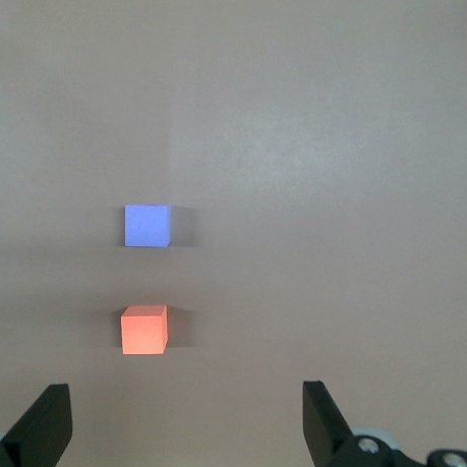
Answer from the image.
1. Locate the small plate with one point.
No small plate in this image.
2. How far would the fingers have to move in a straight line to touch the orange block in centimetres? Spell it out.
Forty-five centimetres.
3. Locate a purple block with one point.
[149, 227]
